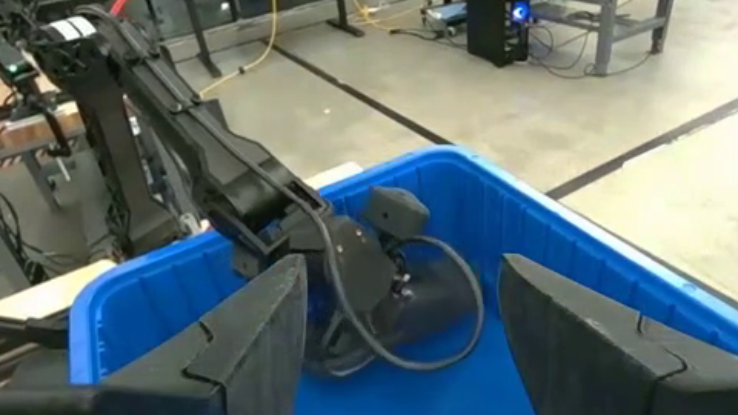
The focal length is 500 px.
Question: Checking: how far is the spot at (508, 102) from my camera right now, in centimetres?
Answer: About 320.7 cm

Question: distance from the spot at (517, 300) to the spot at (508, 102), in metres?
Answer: About 3.300 m

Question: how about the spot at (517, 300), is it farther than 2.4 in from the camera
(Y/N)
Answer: Y

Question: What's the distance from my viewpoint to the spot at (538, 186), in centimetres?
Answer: About 239.4 cm

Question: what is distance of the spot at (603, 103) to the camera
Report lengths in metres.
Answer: About 2.995 m

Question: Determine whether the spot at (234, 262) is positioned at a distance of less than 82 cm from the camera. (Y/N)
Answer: Y

